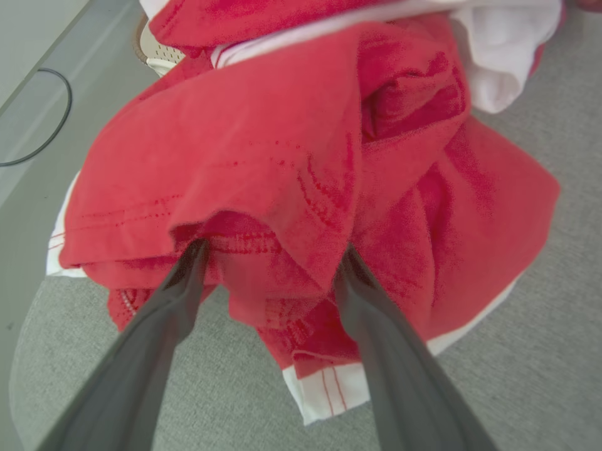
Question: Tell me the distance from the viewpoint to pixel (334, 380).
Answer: It's roughly 12.3cm from the lens.

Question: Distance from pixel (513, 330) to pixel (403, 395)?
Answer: roughly 9.7cm

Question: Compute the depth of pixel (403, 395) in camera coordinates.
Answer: Its depth is about 6.4cm.

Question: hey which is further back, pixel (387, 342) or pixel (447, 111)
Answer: Looks like pixel (447, 111).

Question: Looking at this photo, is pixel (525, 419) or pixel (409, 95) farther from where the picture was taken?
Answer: Looks like pixel (525, 419).

